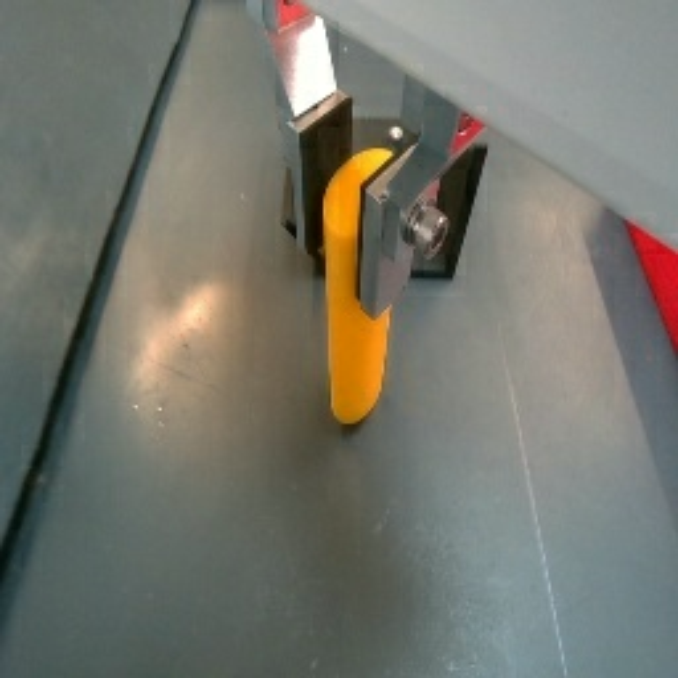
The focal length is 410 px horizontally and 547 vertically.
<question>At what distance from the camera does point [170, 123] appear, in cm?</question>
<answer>About 33.4 centimeters</answer>
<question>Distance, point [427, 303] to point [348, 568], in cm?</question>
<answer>About 12.7 centimeters</answer>
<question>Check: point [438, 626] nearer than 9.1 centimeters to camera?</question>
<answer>No</answer>
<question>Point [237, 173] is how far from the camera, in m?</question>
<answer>About 0.307 meters</answer>
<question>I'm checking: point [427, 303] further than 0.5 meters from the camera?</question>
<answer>No</answer>
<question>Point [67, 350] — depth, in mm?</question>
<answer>About 232 millimeters</answer>
